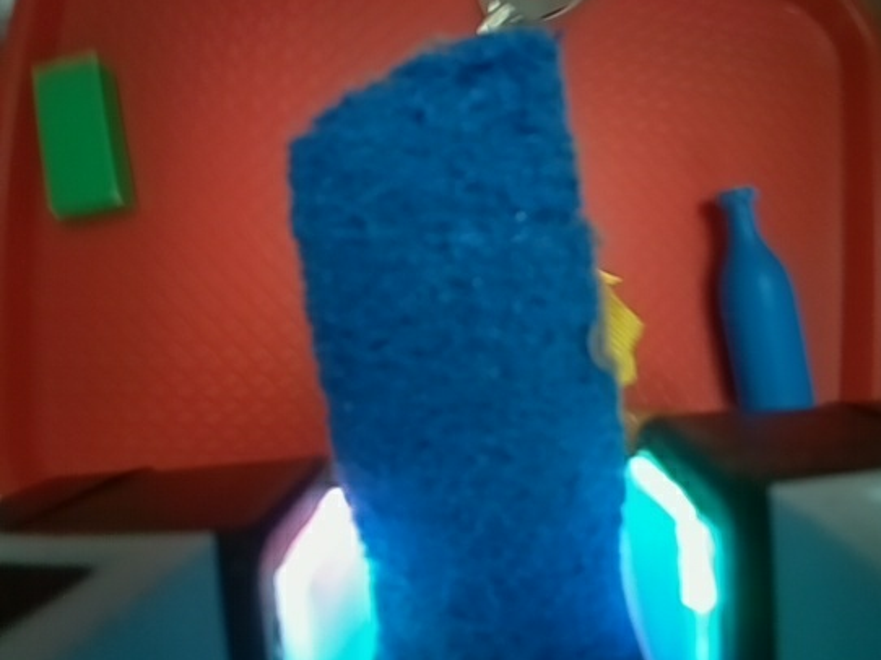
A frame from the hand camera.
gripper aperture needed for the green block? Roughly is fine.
About 33 mm.
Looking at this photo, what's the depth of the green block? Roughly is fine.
About 200 mm.
